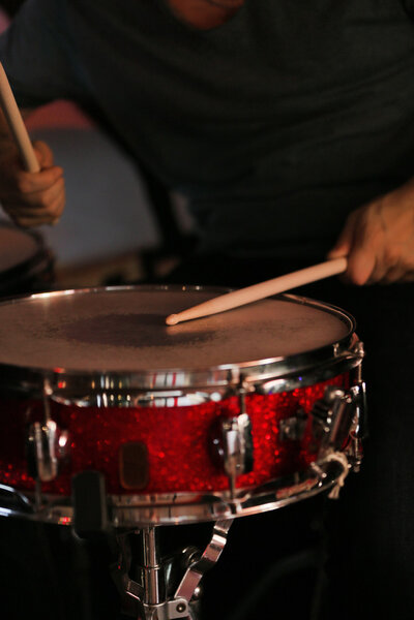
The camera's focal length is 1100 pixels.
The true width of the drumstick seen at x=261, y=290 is 1.2 centimetres.
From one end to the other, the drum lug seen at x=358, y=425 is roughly 8.1 centimetres.
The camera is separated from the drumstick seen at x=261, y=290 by 103.4 centimetres.
